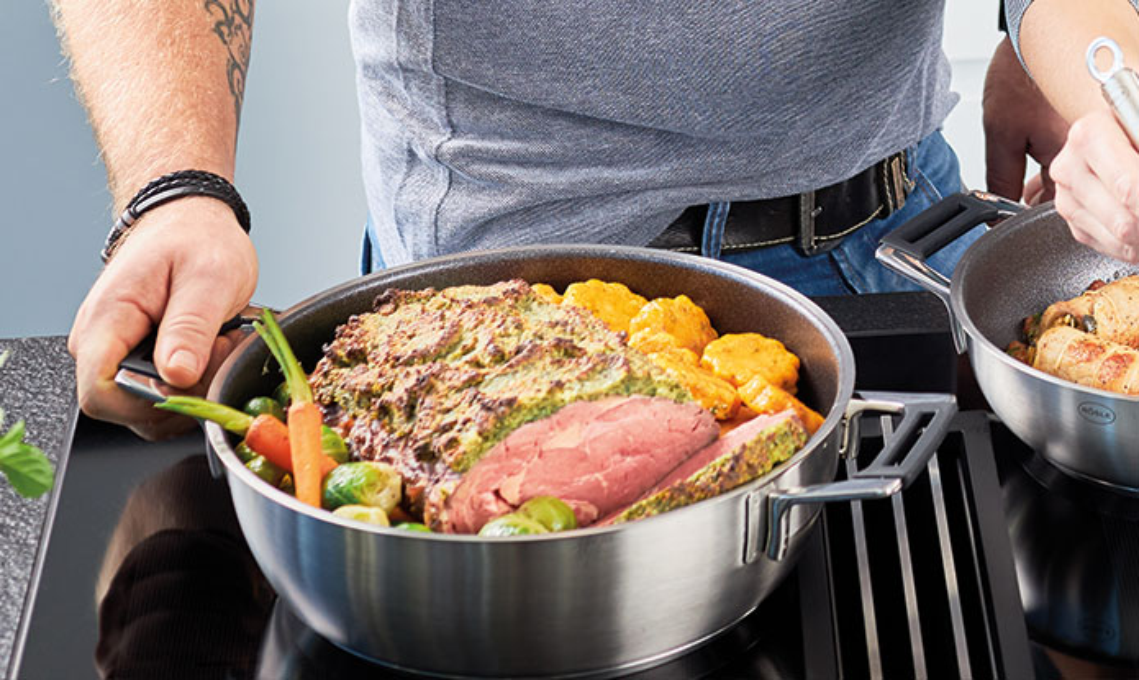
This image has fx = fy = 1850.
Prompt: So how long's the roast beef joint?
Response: 21.2 cm

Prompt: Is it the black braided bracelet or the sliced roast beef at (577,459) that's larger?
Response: the sliced roast beef

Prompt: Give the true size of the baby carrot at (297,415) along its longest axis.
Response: 8.4 cm

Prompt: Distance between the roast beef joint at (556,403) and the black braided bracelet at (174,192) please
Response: 26.8 cm

